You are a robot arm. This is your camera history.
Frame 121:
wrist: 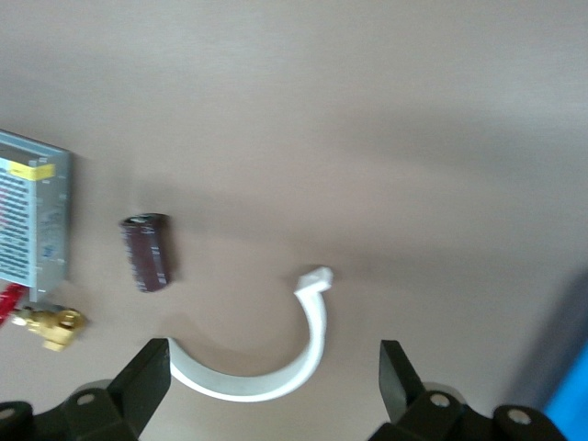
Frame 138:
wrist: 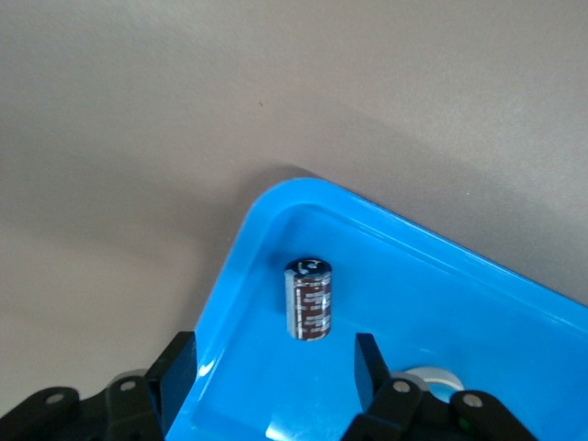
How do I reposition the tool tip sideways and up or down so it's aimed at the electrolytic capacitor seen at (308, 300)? right 1.8 cm, up 1.2 cm
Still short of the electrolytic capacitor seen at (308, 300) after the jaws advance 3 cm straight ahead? yes
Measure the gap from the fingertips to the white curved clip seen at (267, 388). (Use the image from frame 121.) 19.5 cm
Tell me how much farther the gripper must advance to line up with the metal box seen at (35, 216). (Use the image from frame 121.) 11.6 cm
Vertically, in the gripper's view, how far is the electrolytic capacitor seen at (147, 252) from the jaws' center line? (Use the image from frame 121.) up 2.8 cm
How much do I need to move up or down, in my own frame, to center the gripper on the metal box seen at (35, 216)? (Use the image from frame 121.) up 5.9 cm
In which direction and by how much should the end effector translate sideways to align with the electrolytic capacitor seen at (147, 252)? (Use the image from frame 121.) left 11.2 cm
